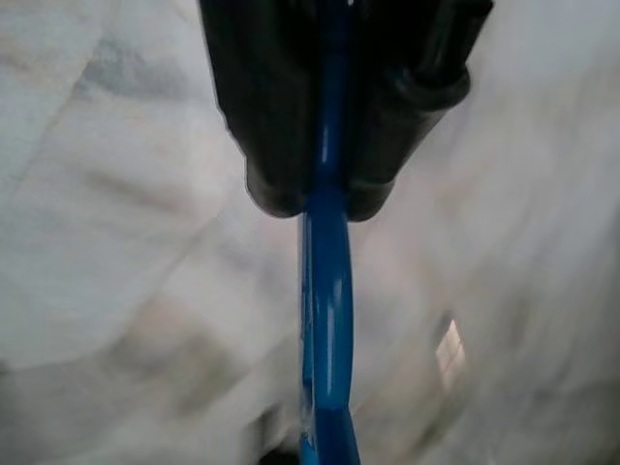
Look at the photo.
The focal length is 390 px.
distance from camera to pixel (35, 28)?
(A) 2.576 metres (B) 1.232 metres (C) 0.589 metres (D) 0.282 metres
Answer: (C) 0.589 metres
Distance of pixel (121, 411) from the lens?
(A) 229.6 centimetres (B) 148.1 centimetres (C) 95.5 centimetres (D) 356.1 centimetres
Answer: (C) 95.5 centimetres
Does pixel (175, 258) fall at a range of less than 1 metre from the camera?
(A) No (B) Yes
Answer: (B) Yes
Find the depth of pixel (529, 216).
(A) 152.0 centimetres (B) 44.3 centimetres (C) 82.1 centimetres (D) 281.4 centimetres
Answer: (C) 82.1 centimetres
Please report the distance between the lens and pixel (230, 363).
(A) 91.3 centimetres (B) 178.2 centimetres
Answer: (A) 91.3 centimetres
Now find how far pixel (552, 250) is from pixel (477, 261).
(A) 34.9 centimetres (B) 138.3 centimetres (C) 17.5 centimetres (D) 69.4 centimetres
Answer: (C) 17.5 centimetres
